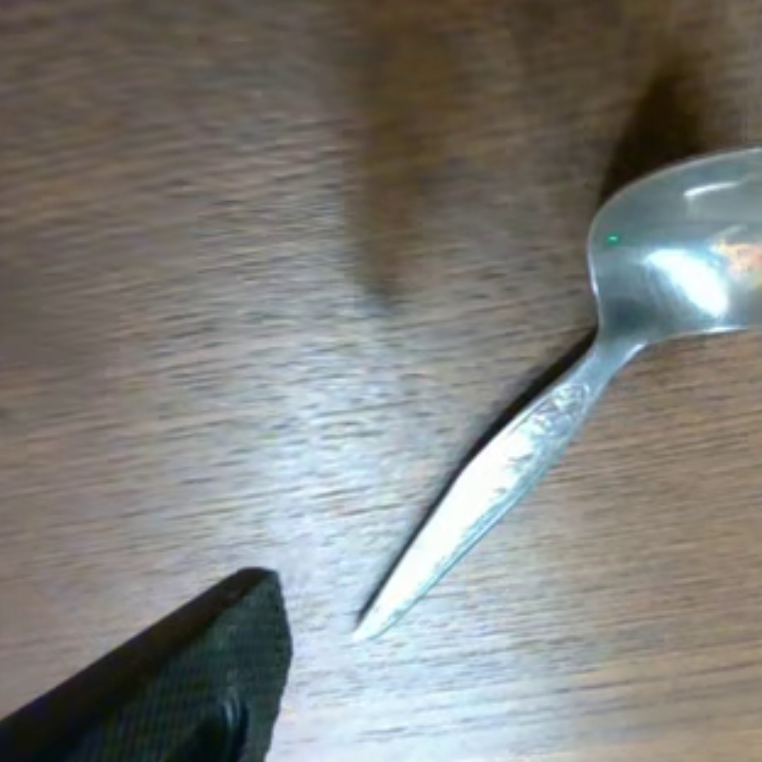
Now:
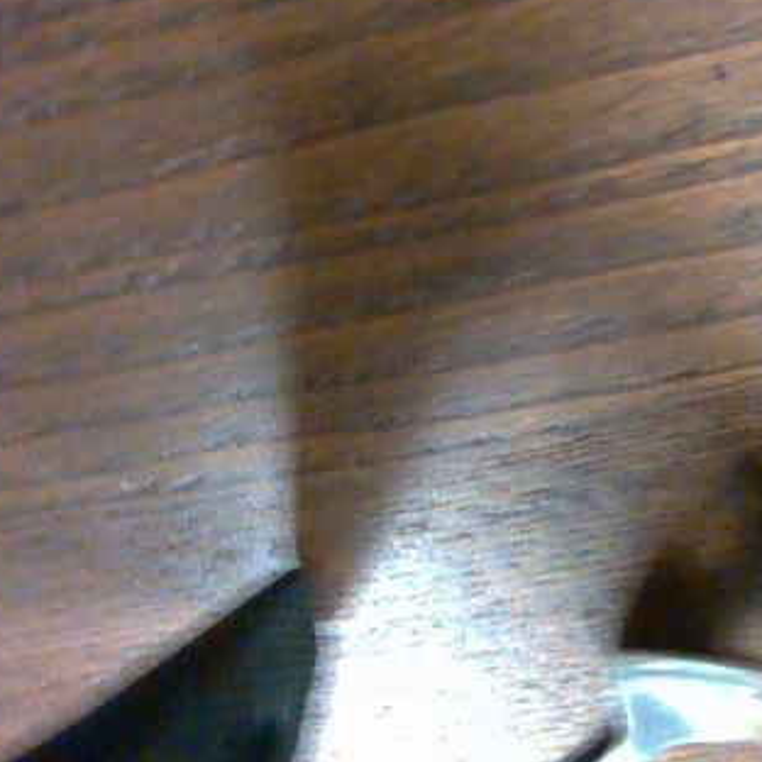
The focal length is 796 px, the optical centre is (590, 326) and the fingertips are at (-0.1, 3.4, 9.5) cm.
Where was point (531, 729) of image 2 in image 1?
[489, 333]
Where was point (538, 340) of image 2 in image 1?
out of view
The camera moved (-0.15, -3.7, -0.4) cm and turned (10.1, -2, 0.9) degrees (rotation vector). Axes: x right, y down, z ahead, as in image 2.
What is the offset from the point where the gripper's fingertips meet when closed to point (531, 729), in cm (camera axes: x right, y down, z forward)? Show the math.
Match in image 1: (489, 333)
Lens distortion: small
Without the rotation = (489, 333) rotated by (-10.1, 2, -0.9) degrees = (517, 476)
Disparity in y = 476 - 729 = -253 px
Pixels from centre = 476 - 326 = 150 px
Depth = (focal length * move down - pixels from centre * move ahead) / disparity = (796 * (-3.7) - 150 * (-0.4)) / (-253) = (-2945.2 - (-60)) / (-253) = -2885.2 / (-253) = 11.4 cm
Right of the camera = (x - centre x) * depth / focal length = (531 - 590) * 11.4 / 796 = -0.8 cm
Down from the camera = (y - centre y) * depth / focal length = (729 - 326) * 11.4 / 796 = 5.8 cm
Offset = (right, down, depth) - fingertips = (-0.8, 5.8, 11.4) - (-0.1, 3.4, 9.5) = (-0.7, 2.4, 1.9) cm
Between the fingers? no
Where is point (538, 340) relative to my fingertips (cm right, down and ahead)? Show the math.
Match in image 1: out of view, so can't triangulate
Depth by eye ~ 7.9 cm
Right of the camera = (x - centre x) * depth / focal length = (538 - 590) * 7.9 / 796 = -0.5 cm
Down from the camera = (y - centre y) * depth / focal length = (340 - 326) * 7.9 / 796 = 0.1 cm
Offset = (right, down, depth) - fingertips = (-0.5, 0.1, 7.9) - (-0.1, 3.4, 9.5) = (-0.4, -3.3, -1.6) cm
Between the fingers? no
